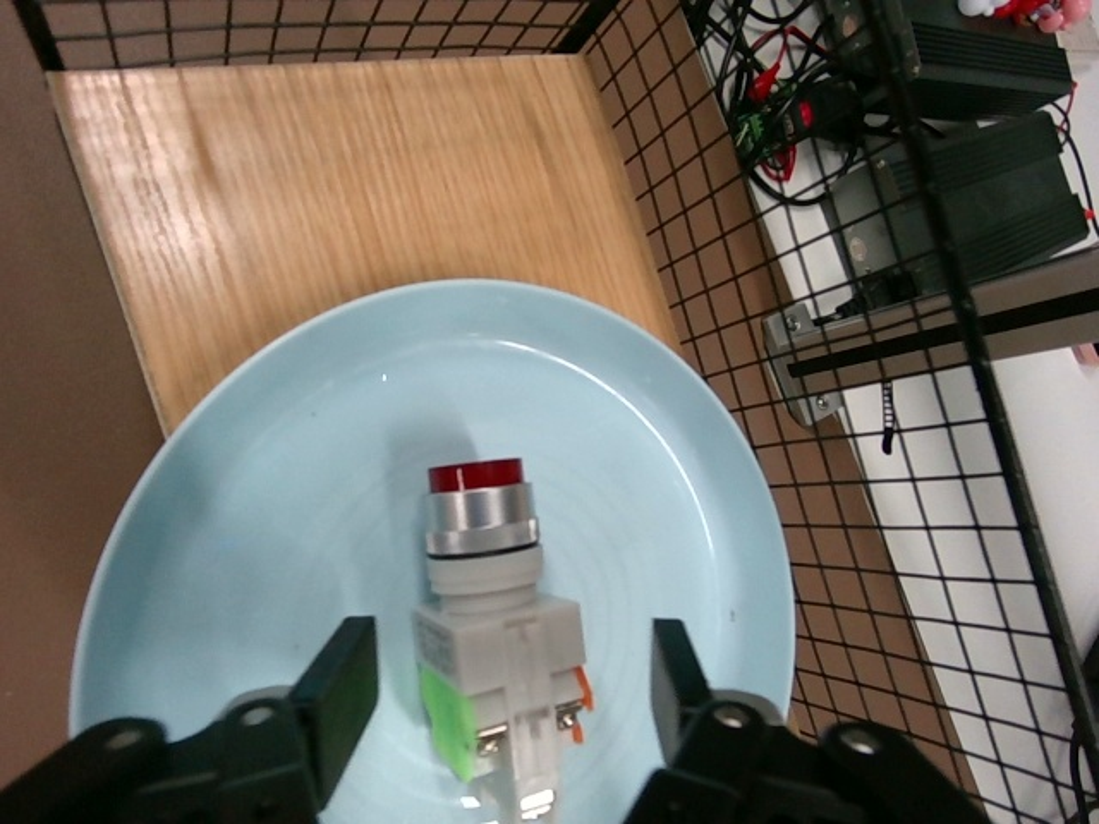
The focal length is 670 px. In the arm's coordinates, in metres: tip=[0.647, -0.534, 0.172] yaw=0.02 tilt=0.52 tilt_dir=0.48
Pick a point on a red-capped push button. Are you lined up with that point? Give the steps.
Red-capped push button: pixel (483, 472)
Spot straight below the gripper: (513, 671)
Offset right in the picture ≈ -0.012 m
Offset up in the picture ≈ 0.048 m
Picture right, in the arm's axes = (cos(yaw), sin(yaw)) = (cos(0.02), sin(0.02)) = (1.000, 0.020)
Picture up, in the arm's axes = (-sin(yaw), cos(yaw)) = (-0.020, 1.000)
Move = offset right · picture right + offset up · picture up = -0.012 · (1.000, 0.020) + 0.048 · (-0.020, 1.000) = (-0.013, 0.048) m
Target = tip + move = (0.647, -0.534) + (-0.013, 0.048) = (0.634, -0.486) m
Length of the move = √((-0.013)² + 0.048²) = 0.050 m
Lined up (within 0.02 m)? 0.050 ≥ 0.02, so no
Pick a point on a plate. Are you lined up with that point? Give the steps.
Plate: pixel (272, 522)
Spot straight below the gripper: (513, 671)
Offset right in the picture ≈ -0.055 m
Offset up in the picture ≈ 0.037 m
Picture right, in the arm's axes = (cos(yaw), sin(yaw)) = (cos(0.02), sin(0.02)) = (1.000, 0.020)
Picture up, in the arm's axes = (-sin(yaw), cos(yaw)) = (-0.020, 1.000)
Move = offset right · picture right + offset up · picture up = -0.055 · (1.000, 0.020) + 0.037 · (-0.020, 1.000) = (-0.056, 0.036) m
Target = tip + move = (0.647, -0.534) + (-0.056, 0.036) = (0.591, -0.498) m
Length of the move = √((-0.056)² + 0.036²) = 0.067 m
Lined up (within 0.02 m)? 0.067 ≥ 0.02, so no
